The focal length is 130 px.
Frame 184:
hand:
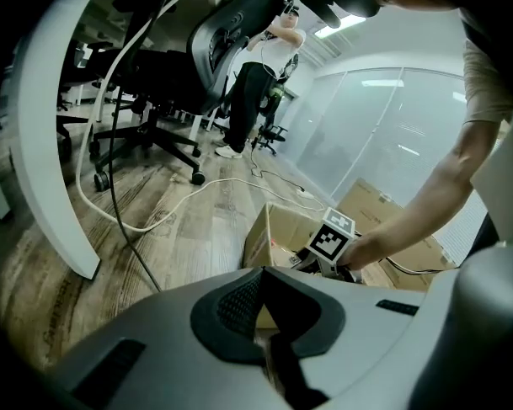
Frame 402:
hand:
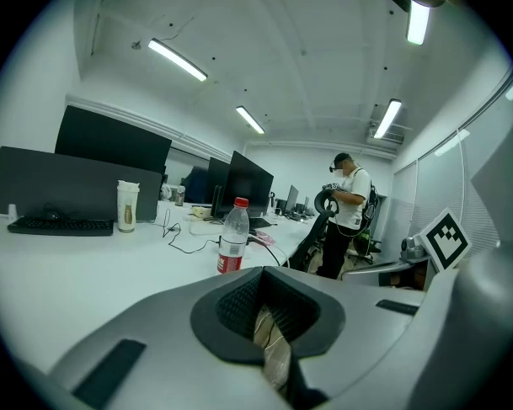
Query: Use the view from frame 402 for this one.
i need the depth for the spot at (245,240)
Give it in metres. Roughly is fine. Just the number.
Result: 0.3
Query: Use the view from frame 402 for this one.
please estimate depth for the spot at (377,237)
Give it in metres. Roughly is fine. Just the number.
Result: 2.6
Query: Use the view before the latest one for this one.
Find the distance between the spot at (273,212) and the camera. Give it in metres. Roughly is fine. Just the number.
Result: 0.4
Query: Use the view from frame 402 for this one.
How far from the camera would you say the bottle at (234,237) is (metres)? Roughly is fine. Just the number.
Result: 0.3
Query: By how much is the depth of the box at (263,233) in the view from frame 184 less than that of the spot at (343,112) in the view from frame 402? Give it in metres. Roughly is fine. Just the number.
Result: 2.1
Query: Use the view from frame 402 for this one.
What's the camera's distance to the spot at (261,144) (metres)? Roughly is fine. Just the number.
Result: 4.2
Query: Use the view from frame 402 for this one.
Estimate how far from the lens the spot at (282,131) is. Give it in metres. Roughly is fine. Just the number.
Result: 3.8
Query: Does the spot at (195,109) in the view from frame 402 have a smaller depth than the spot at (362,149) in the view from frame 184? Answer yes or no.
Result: No.
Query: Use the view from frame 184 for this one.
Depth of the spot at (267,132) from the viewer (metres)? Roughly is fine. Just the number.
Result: 2.4
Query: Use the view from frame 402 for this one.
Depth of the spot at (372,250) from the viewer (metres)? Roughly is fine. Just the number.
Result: 2.0
